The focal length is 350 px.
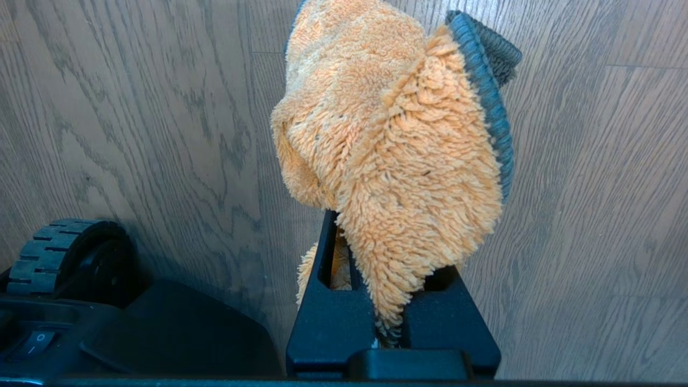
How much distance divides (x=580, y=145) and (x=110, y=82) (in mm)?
562

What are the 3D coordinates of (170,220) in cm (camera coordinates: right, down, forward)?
(-24.2, 3.3, 47.5)

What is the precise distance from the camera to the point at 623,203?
0.444 m

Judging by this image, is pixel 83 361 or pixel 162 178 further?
pixel 162 178

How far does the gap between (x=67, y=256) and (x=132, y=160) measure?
132mm

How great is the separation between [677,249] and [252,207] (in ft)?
1.915

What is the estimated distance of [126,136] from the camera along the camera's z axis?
1.383ft

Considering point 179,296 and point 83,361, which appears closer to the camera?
point 83,361

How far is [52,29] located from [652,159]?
2.334ft

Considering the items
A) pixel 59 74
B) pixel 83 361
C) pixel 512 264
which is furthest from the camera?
pixel 512 264

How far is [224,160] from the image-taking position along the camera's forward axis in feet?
1.419

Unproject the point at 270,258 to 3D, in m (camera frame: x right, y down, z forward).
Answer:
(-0.108, 0.089, 0.498)

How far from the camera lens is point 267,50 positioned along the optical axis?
0.372m

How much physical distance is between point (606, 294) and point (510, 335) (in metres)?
0.154

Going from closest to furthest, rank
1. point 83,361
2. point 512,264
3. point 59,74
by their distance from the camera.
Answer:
1. point 83,361
2. point 59,74
3. point 512,264

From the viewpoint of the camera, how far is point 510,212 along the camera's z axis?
1.490ft

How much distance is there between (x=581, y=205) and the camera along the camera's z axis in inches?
17.64

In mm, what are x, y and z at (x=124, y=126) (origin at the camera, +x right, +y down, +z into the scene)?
(-270, -86, 416)

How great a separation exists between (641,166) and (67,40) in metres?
0.690

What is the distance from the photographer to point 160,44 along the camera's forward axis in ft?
1.223

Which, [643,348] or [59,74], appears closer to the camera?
[59,74]

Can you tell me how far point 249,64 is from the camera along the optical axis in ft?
1.245

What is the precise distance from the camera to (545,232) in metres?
0.468
